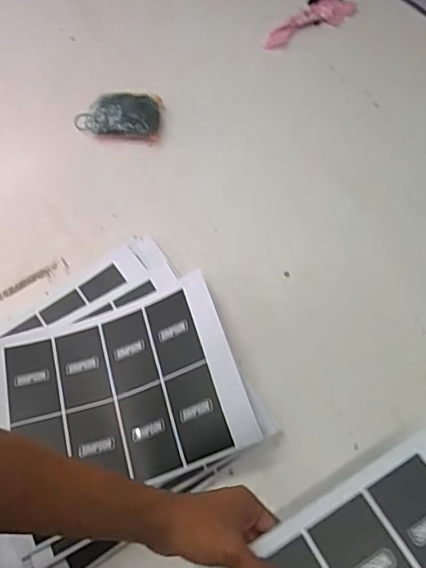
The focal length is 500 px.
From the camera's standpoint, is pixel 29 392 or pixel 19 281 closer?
pixel 29 392

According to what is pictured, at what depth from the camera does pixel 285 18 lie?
1019 millimetres

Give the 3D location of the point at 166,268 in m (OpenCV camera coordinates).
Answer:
(-0.071, -0.024, 0.768)

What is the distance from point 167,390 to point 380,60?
29.57 inches

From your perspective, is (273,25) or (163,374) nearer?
(163,374)

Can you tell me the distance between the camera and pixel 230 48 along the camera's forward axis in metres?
1.041

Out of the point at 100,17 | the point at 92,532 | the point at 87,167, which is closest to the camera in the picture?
the point at 92,532

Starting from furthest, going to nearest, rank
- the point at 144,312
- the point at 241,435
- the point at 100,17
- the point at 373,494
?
1. the point at 100,17
2. the point at 144,312
3. the point at 241,435
4. the point at 373,494

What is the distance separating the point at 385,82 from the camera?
0.934 metres

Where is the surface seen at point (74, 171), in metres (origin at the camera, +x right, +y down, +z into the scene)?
(-0.245, -0.197, 0.870)

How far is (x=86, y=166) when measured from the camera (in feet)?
2.859

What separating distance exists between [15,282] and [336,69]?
718mm

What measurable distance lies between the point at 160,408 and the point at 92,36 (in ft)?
2.830

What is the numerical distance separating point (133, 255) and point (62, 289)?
0.394ft

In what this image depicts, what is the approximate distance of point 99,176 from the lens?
86.5 cm

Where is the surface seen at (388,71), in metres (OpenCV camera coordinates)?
(0.335, -0.406, 0.940)

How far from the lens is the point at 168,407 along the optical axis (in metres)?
0.657

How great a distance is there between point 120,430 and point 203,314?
0.605 feet

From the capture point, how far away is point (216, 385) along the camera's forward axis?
0.650 meters

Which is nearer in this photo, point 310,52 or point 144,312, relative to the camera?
point 144,312

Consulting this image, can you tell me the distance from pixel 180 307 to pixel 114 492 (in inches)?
12.77

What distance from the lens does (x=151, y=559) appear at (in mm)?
619

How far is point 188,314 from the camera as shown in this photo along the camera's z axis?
2.289 ft
